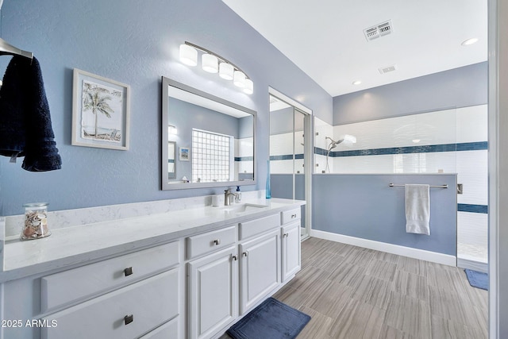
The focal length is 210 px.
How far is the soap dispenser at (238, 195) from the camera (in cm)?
199.3
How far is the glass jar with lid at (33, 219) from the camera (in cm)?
92.1
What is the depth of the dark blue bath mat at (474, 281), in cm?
225.0
